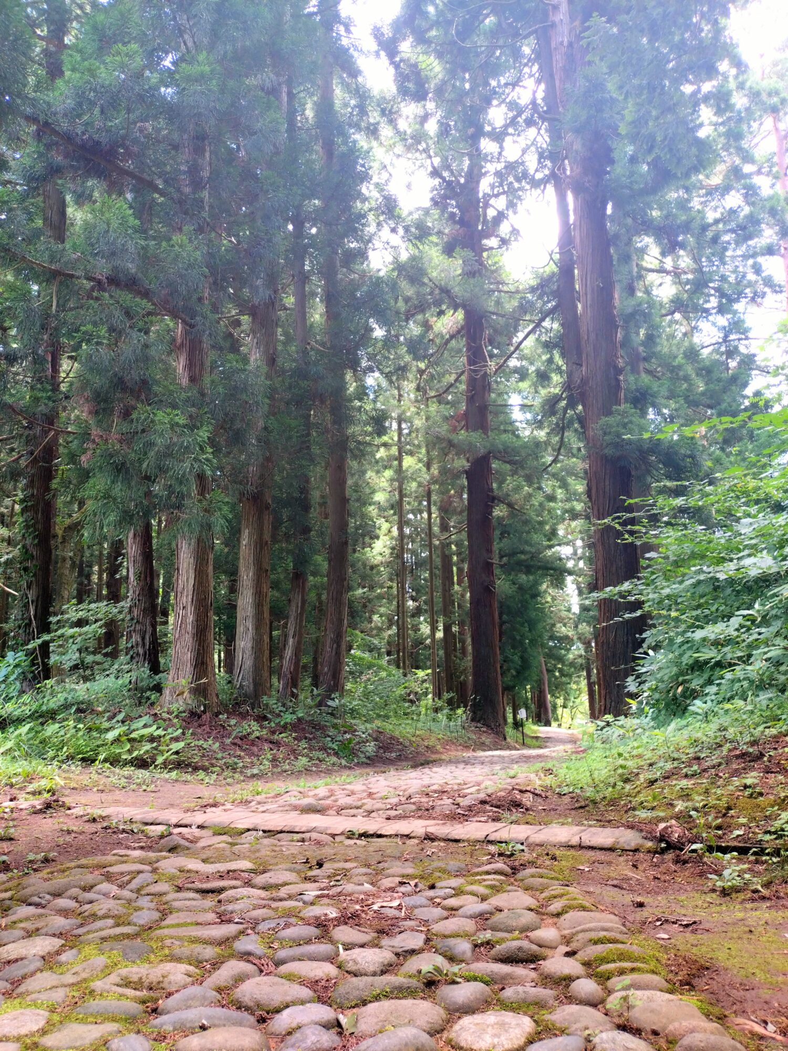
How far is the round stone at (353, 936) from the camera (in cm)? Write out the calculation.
Endpoints: (330, 932), (370, 943)
Actual size ≈ 13.1 cm
Apparent size = √((370 − 330)² + (943 − 932)²) = 41 px
Focal length ≈ 710 px
Distance from the camera = focal length × actual size / apparent size = 710 × 13.1 / 41 = 226.9 cm
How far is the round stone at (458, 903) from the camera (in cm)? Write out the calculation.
Endpoints: (441, 907), (477, 896)
Actual size ≈ 13.6 cm
Apparent size = √((477 − 441)² + (907 − 896)²) = 38 px
Distance from the camera = focal length × actual size / apparent size = 710 × 13.6 / 38 = 254.1 cm
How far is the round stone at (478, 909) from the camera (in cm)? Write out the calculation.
Endpoints: (456, 915), (493, 907)
Actual size ≈ 13.0 cm
Apparent size = √((493 − 456)² + (915 − 907)²) = 38 px
Distance from the camera = focal length × actual size / apparent size = 710 × 13.0 / 38 = 242.9 cm
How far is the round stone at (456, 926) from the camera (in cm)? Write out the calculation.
Endpoints: (429, 929), (477, 928)
Actual size ≈ 15.4 cm
Apparent size = √((477 − 429)² + (929 − 928)²) = 48 px
Distance from the camera = focal length × actual size / apparent size = 710 × 15.4 / 48 = 227.8 cm
